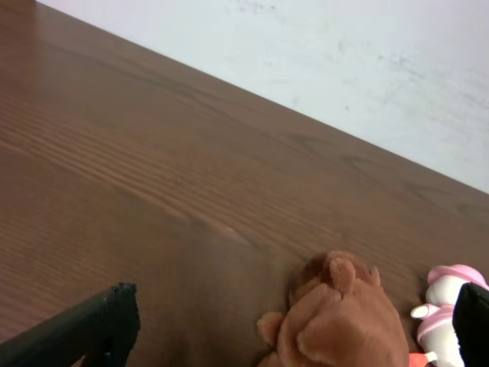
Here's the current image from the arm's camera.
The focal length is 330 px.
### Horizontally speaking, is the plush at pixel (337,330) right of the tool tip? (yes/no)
yes

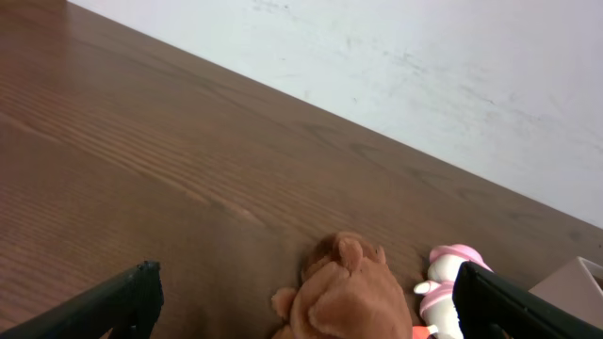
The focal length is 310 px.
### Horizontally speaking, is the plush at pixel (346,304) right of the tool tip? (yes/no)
yes

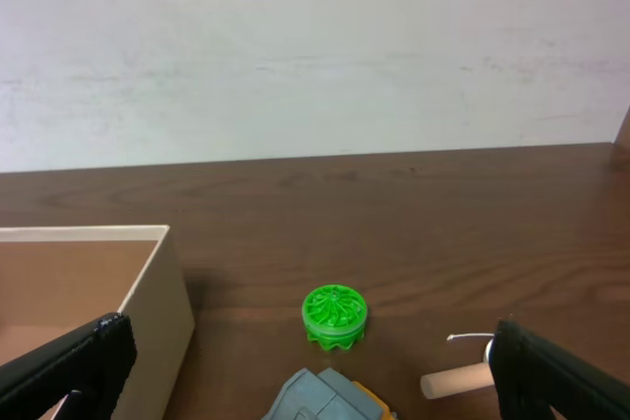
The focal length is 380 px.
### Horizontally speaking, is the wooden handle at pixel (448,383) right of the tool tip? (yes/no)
yes

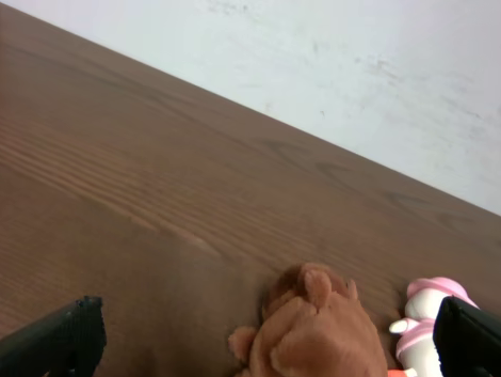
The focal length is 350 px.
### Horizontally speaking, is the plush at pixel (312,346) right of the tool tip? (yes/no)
yes

